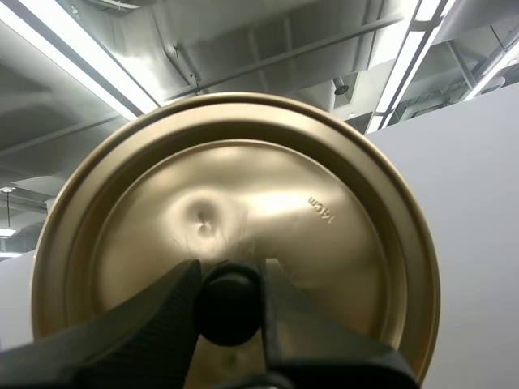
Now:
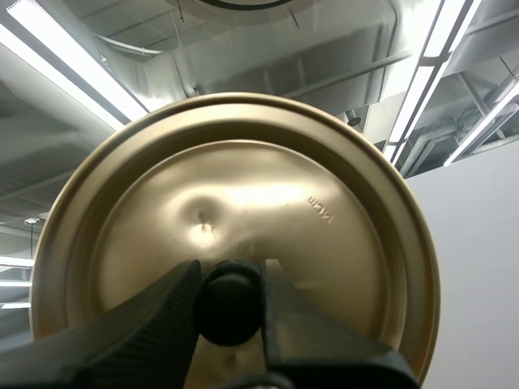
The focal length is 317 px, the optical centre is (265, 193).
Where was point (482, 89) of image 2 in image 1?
[470, 61]
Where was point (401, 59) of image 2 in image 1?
[393, 22]
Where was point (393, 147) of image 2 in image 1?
[380, 117]
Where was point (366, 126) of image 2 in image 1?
[354, 95]
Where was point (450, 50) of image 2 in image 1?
[442, 14]
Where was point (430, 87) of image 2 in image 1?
[419, 55]
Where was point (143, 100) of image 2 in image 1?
[121, 60]
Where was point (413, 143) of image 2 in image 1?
[399, 115]
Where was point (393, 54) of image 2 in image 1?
[384, 17]
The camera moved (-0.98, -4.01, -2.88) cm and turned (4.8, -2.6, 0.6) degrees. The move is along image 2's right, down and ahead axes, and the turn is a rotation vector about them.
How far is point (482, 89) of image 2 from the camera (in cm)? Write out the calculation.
Same point in image 1: (470, 61)
Lens distortion: small
Without the rotation = (470, 61) rotated by (-4.8, 2.6, -0.6) degrees = (483, 86)
Shift in y = 86 - 89 = -3 px, too small to triangulate
Depth: about 381.7 cm
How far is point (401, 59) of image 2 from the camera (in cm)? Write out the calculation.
Same point in image 1: (393, 22)
Lens distortion: small
Without the rotation = (393, 22) rotated by (-4.8, 2.6, -0.6) degrees = (403, 51)
Shift in y = 51 - 59 = -8 px, too small to triangulate
Depth: about 215.0 cm
